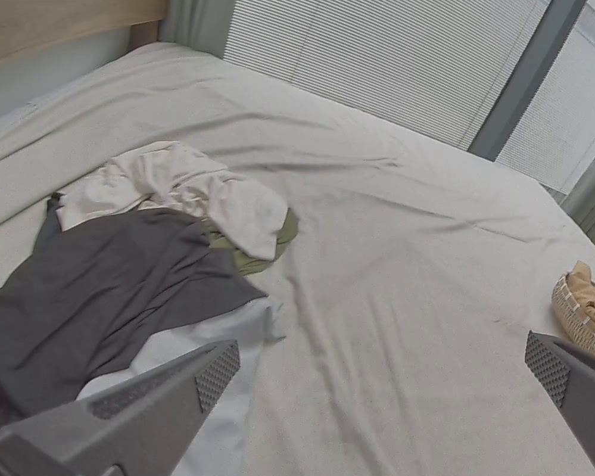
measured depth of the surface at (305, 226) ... 0.554 metres.
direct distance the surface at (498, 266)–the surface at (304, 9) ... 1.182 metres.
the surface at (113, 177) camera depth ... 0.415 metres.
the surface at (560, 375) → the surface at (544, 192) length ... 1.648 metres.
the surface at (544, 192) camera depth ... 1.207 metres.
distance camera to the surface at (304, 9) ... 1.050 metres.
